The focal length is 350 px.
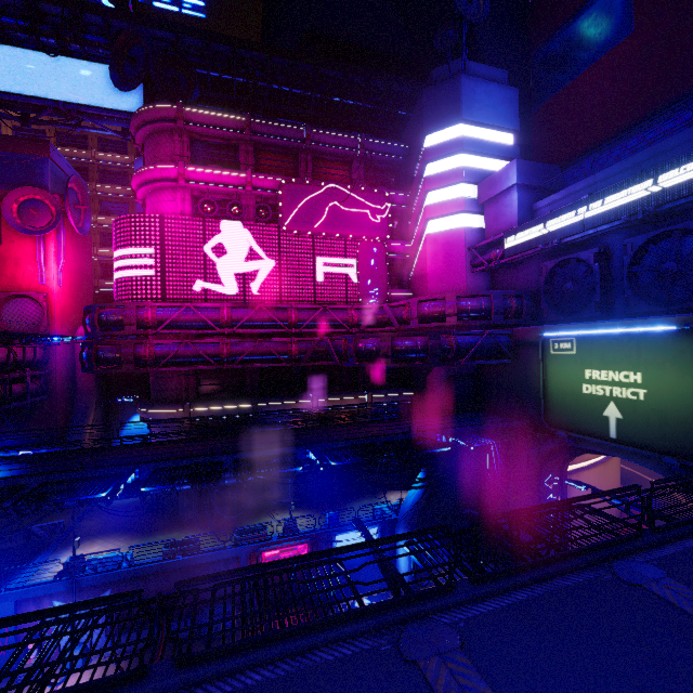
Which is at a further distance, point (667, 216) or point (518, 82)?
point (518, 82)

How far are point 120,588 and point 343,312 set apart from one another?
23.4 metres

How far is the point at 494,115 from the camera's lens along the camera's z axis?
2978 cm

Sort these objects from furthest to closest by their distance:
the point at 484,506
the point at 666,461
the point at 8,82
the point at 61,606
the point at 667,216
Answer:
the point at 8,82
the point at 484,506
the point at 667,216
the point at 666,461
the point at 61,606

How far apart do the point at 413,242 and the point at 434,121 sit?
1004cm

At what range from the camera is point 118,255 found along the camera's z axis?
85.0 ft

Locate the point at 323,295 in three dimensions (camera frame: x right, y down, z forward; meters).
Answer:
(-1.98, -4.37, 29.47)

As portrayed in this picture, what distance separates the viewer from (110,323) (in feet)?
79.7

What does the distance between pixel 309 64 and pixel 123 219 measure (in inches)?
975

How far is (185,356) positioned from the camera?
971 inches

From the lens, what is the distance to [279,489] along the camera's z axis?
98.9 ft

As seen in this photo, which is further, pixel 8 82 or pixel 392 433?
pixel 8 82

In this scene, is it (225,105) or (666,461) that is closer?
(666,461)

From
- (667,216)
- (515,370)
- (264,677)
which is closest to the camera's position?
(264,677)

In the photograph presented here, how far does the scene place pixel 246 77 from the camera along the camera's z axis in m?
34.9

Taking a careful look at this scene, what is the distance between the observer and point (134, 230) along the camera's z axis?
83.6ft

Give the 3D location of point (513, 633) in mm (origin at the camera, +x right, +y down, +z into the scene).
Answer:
(2810, 4829, 5820)

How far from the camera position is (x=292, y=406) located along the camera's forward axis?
29344 mm

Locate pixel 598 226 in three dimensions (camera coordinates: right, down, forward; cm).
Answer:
(1449, -688, 1994)

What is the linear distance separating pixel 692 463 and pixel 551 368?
727 cm

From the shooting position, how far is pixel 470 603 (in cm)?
653

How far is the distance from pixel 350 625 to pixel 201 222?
27478 millimetres

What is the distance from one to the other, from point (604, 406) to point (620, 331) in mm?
3732
